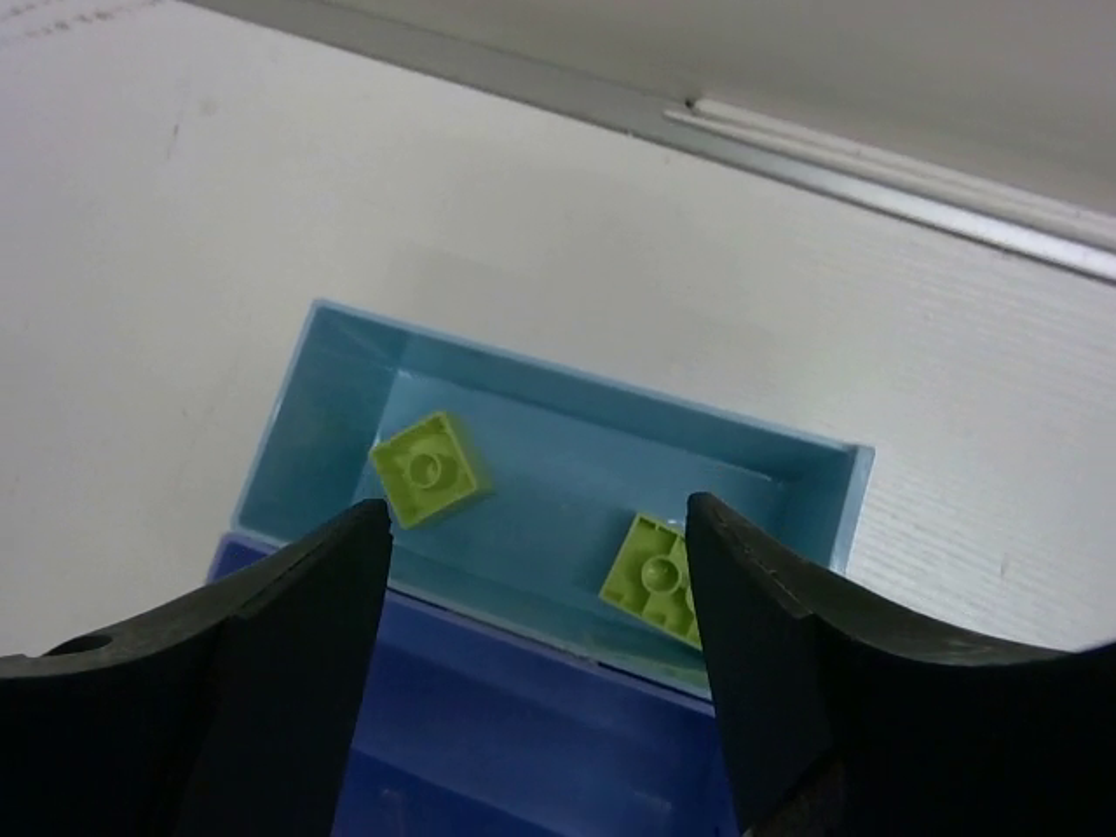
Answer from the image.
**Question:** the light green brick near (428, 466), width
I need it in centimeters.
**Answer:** 3.4

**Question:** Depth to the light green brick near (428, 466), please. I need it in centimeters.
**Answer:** 24.8

